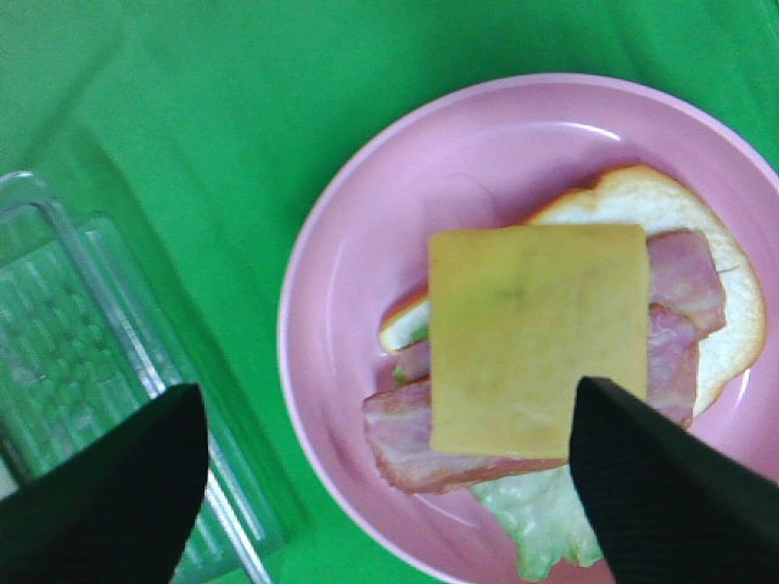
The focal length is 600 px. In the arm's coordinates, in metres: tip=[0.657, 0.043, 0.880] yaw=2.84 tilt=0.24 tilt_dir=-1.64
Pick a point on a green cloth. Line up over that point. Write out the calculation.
Green cloth: at (196, 121)
Where the gripper would land: (397, 303)
Offset right in the picture ≈ -0.090 m
Offset up in the picture ≈ 0.074 m
Picture right, in the arm's axes = (cos(yaw), sin(yaw)) = (cos(2.84), sin(2.84)) = (-0.955, 0.297)
Picture up, in the arm's axes = (-sin(yaw), cos(yaw)) = (-0.297, -0.955)
Move = offset right × picture right + offset up × picture up = -0.090 × (-0.955, 0.297) + 0.074 × (-0.297, -0.955) = (0.064, -0.097) m
Goal = tip + move = (0.657, 0.043) + (0.064, -0.097) = (0.721, -0.054) m
Length of the move = √(0.064² + (-0.097)²) = 0.116 m
Lined up before the move (within 0.02 m)? 0.116 ≥ 0.02, so no
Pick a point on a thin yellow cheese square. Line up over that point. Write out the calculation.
Thin yellow cheese square: at (539, 307)
Where the gripper would land: (397, 303)
Offset right in the picture ≈ 0.053 m
Offset up in the picture ≈ 0.004 m
Picture right, in the arm's axes = (cos(yaw), sin(yaw)) = (cos(2.84), sin(2.84)) = (-0.955, 0.297)
Picture up, in the arm's axes = (-sin(yaw), cos(yaw)) = (-0.297, -0.955)
Move = offset right × picture right + offset up × picture up = 0.053 × (-0.955, 0.297) + 0.004 × (-0.297, -0.955) = (-0.052, 0.012) m
Goal = tip + move = (0.657, 0.043) + (-0.052, 0.012) = (0.605, 0.055) m
Length of the move = √((-0.052)² + 0.012²) = 0.053 m
Lined up before the move (within 0.02 m)? 0.053 ≥ 0.02, so no
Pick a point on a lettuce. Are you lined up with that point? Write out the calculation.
Lettuce: at (537, 505)
Where the gripper would land: (397, 303)
Offset right in the picture ≈ 0.056 m
Offset up in the picture ≈ -0.071 m
Picture right, in the arm's axes = (cos(yaw), sin(yaw)) = (cos(2.84), sin(2.84)) = (-0.955, 0.297)
Picture up, in the arm's axes = (-sin(yaw), cos(yaw)) = (-0.297, -0.955)
Move = offset right × picture right + offset up × picture up = 0.056 × (-0.955, 0.297) + (-0.071) × (-0.297, -0.955) = (-0.032, 0.084) m
Goal = tip + move = (0.657, 0.043) + (-0.032, 0.084) = (0.625, 0.127) m
Length of the move = √((-0.032)² + 0.084²) = 0.090 m
Lined up (within 0.02 m)? 0.090 ≥ 0.02, so no
